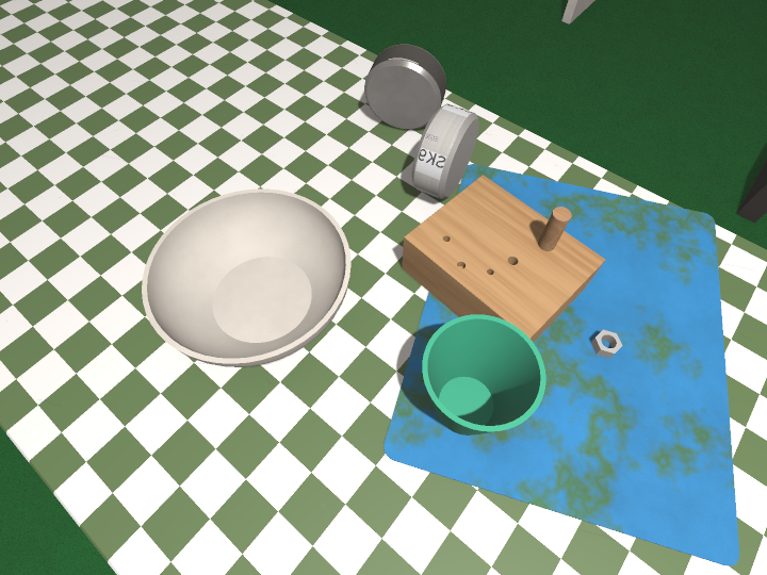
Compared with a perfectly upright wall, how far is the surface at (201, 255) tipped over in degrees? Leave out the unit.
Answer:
41
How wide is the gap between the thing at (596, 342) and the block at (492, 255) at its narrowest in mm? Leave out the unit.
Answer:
34
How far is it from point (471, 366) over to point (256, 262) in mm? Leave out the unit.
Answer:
218
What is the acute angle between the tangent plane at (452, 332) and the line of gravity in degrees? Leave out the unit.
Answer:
11
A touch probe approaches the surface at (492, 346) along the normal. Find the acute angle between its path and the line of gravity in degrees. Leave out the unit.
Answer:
79
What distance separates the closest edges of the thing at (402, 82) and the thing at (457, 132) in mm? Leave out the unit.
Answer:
30
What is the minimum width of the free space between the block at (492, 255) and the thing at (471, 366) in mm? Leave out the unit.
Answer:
21
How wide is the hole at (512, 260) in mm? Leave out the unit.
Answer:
9
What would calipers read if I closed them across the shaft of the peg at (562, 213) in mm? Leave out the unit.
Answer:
14
